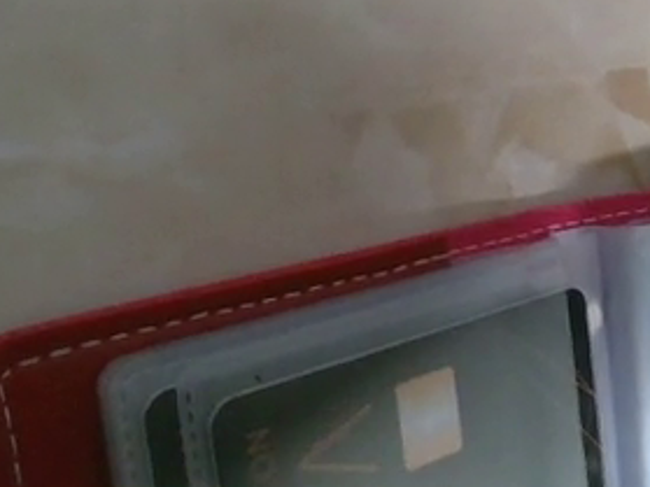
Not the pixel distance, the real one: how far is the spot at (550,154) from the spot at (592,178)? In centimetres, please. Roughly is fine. My estimate is 1 centimetre.
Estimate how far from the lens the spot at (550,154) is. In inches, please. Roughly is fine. I'd estimate 5 inches.
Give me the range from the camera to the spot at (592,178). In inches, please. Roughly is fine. Roughly 5 inches.
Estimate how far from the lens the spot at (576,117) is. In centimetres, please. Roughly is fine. I'd say 13 centimetres.
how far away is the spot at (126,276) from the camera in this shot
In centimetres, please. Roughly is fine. Maybe 11 centimetres.
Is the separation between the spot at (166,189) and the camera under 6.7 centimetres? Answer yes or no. No
